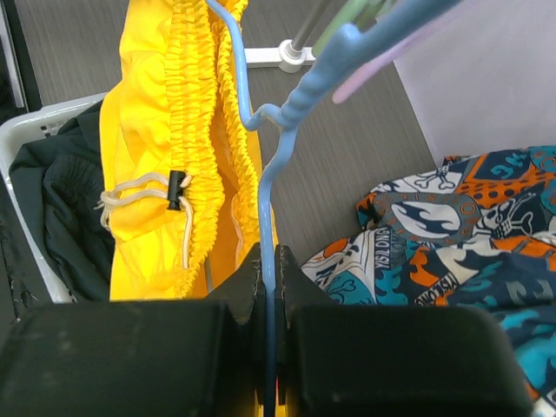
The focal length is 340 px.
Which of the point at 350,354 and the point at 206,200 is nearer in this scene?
the point at 350,354

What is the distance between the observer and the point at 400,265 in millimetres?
417

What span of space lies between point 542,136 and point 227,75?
59.8 centimetres

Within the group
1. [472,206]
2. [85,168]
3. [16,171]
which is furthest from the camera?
[472,206]

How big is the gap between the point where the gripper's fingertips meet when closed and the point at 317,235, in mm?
476

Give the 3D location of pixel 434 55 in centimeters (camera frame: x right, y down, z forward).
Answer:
(32.3, -31.8, 70.0)

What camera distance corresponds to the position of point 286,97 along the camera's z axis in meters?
0.664

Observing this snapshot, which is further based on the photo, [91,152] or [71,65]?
[71,65]

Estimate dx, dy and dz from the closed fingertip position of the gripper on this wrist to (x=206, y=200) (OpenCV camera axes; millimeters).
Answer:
(-40, -23, 52)

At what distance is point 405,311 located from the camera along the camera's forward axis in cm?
3.4

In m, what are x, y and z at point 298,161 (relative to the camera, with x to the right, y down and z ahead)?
(0.036, -0.088, 0.640)

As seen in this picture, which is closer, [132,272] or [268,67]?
[132,272]

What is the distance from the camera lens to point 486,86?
62.4 cm

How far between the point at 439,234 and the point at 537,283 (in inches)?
9.41

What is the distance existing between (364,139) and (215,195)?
1.847ft

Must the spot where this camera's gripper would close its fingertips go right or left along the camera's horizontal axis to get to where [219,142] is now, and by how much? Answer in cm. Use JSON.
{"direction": "left", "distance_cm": 3.7}

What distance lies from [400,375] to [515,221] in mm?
457

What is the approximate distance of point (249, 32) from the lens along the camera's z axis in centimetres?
66.9

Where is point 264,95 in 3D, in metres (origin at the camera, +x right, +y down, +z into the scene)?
(-0.028, -0.214, 0.648)

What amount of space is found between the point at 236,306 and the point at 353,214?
59.5cm

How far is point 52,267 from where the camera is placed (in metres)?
0.374

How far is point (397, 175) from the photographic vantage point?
711 millimetres

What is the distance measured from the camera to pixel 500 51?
588 mm

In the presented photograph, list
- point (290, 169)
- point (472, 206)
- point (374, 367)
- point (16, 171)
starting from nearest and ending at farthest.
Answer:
point (374, 367) < point (16, 171) < point (472, 206) < point (290, 169)

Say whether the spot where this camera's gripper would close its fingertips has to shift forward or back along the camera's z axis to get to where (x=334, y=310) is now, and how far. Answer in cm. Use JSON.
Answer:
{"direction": "back", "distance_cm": 11.6}

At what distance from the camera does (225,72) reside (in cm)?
20.1

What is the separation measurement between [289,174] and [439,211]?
260mm
